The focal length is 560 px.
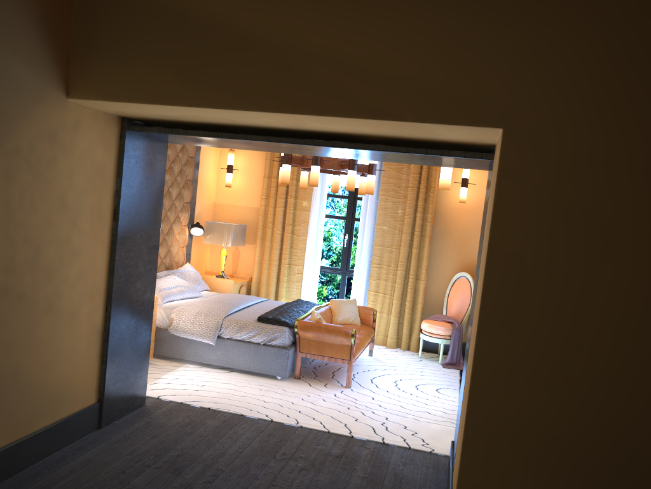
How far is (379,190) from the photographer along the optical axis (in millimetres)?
7679

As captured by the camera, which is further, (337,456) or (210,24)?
(337,456)

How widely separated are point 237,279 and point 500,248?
566cm

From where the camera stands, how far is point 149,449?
3.79 m

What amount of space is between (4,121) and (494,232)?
256 cm

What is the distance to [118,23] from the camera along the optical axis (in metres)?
3.23

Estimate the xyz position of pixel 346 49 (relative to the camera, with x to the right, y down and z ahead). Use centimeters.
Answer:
(11, -108, 294)

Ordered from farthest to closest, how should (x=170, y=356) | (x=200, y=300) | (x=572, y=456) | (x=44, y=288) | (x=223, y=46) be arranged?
1. (x=200, y=300)
2. (x=170, y=356)
3. (x=44, y=288)
4. (x=223, y=46)
5. (x=572, y=456)

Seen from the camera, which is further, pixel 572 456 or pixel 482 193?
pixel 482 193

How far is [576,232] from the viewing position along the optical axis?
8.92 feet

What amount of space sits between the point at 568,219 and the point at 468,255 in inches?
190

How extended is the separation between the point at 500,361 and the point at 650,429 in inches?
29.2

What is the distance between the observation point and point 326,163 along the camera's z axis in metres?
5.65

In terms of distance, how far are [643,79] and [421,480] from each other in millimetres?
2714

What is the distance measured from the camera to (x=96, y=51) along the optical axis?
3.28 meters

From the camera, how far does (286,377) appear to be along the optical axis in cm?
556

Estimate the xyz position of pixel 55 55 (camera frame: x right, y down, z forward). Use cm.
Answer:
(-153, -114, 320)

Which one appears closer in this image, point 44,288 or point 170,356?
point 44,288

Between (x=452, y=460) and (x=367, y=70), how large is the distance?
97.6 inches

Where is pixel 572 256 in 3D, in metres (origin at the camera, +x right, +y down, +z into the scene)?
(1.20, 0.00, 2.73)

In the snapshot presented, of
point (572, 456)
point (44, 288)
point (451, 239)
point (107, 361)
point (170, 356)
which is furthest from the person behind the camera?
point (451, 239)

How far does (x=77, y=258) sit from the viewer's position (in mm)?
3604

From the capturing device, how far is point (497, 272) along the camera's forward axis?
2.81 meters
